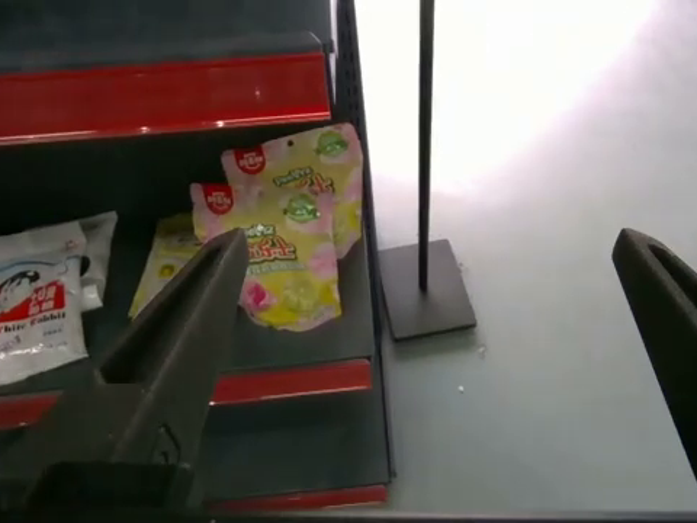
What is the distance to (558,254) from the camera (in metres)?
1.258

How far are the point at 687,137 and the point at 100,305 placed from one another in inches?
66.25

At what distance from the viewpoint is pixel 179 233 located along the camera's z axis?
0.762 metres

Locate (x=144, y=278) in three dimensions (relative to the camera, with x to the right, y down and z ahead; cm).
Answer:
(-29.0, 2.5, 71.7)

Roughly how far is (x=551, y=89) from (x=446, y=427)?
4.099 ft

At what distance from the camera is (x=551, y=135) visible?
1508mm

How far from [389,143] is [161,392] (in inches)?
61.70

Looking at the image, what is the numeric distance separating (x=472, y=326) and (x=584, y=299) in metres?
0.308

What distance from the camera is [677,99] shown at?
60.70 inches

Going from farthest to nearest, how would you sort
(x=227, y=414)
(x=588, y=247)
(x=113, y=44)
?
(x=588, y=247) → (x=227, y=414) → (x=113, y=44)

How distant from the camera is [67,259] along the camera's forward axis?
0.711 m

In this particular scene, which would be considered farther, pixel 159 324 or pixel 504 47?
pixel 504 47

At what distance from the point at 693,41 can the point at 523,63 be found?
665 millimetres

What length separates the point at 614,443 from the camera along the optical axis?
0.975 metres

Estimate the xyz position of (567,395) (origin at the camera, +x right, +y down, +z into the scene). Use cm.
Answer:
(50.0, 30.7, 104.5)

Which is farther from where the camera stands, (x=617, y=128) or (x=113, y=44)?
(x=617, y=128)

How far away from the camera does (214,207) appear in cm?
57.0

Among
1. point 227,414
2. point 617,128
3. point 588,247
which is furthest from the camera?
point 617,128

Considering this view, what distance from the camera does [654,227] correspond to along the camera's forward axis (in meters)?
1.269

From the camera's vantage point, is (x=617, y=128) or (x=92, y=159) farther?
(x=617, y=128)

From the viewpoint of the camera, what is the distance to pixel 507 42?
1.794 metres

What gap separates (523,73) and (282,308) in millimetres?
1490

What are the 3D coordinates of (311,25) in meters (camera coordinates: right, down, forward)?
(-0.022, -0.148, 0.303)
